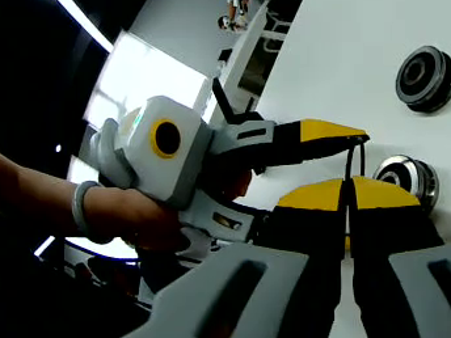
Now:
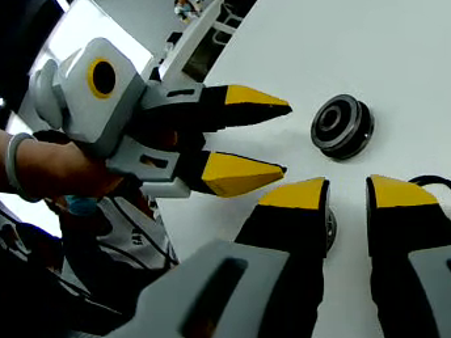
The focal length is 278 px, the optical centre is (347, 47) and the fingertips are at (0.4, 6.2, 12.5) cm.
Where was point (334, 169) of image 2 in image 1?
[424, 125]
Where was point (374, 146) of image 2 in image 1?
out of view
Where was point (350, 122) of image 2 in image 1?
[435, 73]
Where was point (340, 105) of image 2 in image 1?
[423, 57]
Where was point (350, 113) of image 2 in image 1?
[434, 63]
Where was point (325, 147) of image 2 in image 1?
[412, 101]
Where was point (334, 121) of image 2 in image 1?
[419, 73]
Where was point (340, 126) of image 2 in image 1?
[425, 78]
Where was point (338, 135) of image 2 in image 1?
[424, 87]
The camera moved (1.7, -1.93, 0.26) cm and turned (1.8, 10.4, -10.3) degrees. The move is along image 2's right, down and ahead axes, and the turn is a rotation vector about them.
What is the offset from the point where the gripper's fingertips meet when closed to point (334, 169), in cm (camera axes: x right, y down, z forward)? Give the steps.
Same point in image 1: (424, 125)
Lens distortion: too large to triangulate
Depth by eye ~ 17.3 cm
Right of the camera ~ -0.8 cm
Down from the camera ~ 8.2 cm
From the fingertips = (right, down, depth) - fingertips = (-0.8, 8.2, 17.3) - (0.4, 6.2, 12.5) = (-1.2, 2.0, 4.8) cm
Is that point where the fingertips would close? no
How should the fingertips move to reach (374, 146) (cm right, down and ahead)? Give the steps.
Same point in image 1: out of view, so can't triangulate
Depth by eye ~ 16.7 cm
Right of the camera ~ 1.7 cm
Down from the camera ~ 6.2 cm
From the fingertips = (right, down, depth) - fingertips = (1.7, 6.2, 16.7) - (0.4, 6.2, 12.5) = (1.3, 0.0, 4.2) cm
Is that point where the fingertips would close? no
